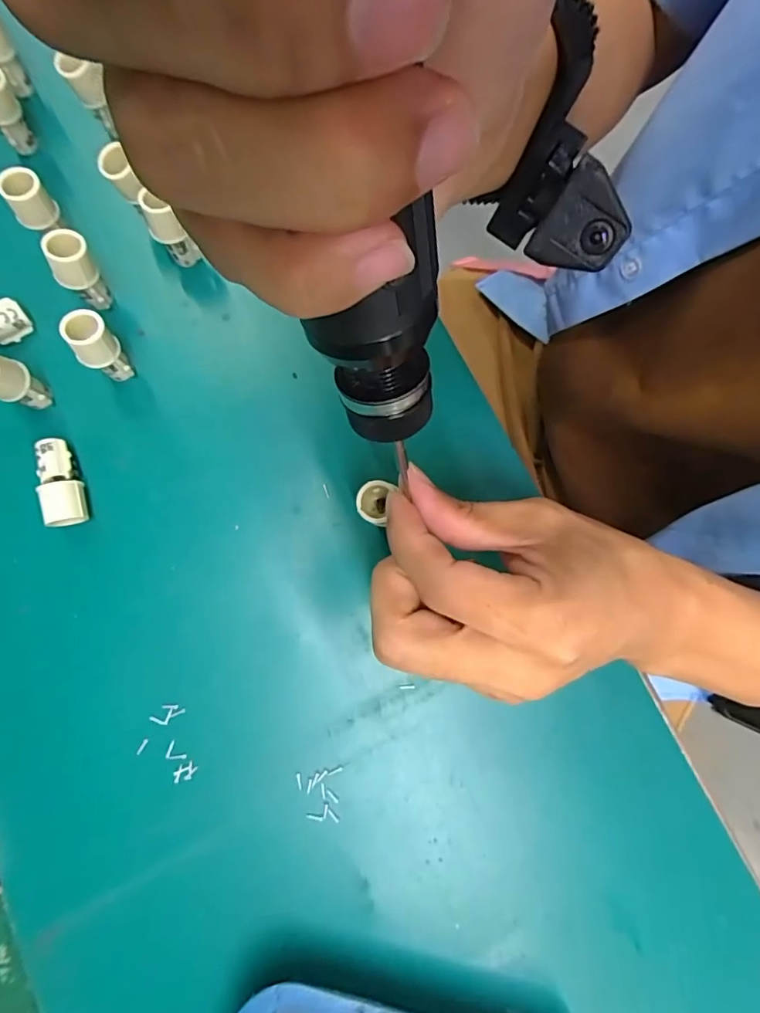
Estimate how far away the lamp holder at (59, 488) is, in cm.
25.6
